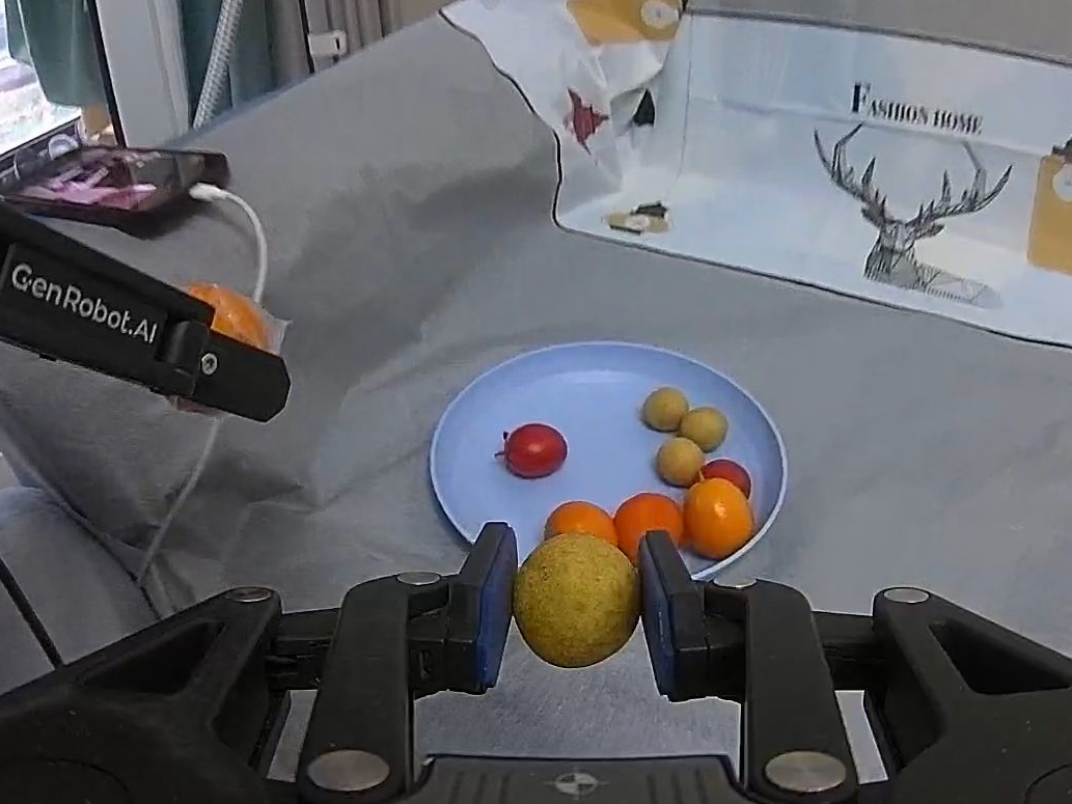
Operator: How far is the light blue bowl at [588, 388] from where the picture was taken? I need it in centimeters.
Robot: I'd say 49.0 centimeters.
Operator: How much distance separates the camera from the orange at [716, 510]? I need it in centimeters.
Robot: Close to 37.3 centimeters.
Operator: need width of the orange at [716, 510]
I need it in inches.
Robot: About 1.3 inches, judging by the image.
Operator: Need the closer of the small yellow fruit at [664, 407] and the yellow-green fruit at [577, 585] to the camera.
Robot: The yellow-green fruit is the nearer one.
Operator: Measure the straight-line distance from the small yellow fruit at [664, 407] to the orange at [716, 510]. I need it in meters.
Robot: Approximately 0.099 meters.
